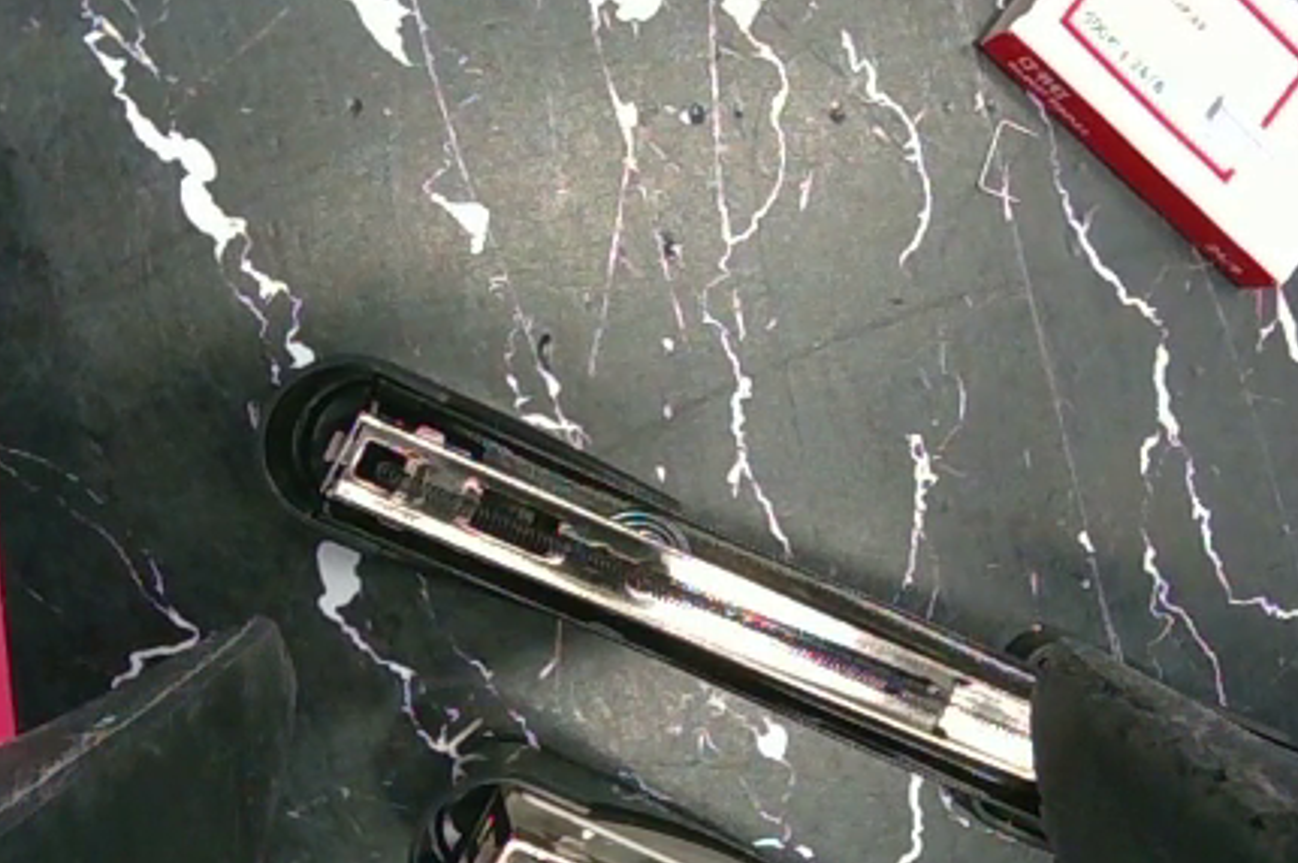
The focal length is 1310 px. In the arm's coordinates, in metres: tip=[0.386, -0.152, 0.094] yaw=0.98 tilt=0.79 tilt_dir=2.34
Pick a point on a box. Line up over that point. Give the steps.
Box: at (1169, 52)
Going straight down, the gripper lands at: (577, 574)
Offset right in the picture ≈ 0.102 m
Offset up in the picture ≈ 0.087 m
Picture right, in the arm's axes = (cos(yaw), sin(yaw)) = (cos(0.98), sin(0.98)) = (0.557, 0.830)
Picture up, in the arm's axes = (-sin(yaw), cos(yaw)) = (-0.830, 0.557)
Move = offset right · picture right + offset up · picture up = 0.102 · (0.557, 0.830) + 0.087 · (-0.830, 0.557) = (-0.015, 0.133) m
New position = tip + move = (0.386, -0.152) + (-0.015, 0.133) = (0.371, -0.019) m
Distance to move = √((-0.015)² + 0.133²) = 0.134 m
Already lined up (within 0.02 m)? 0.134 ≥ 0.02, so no
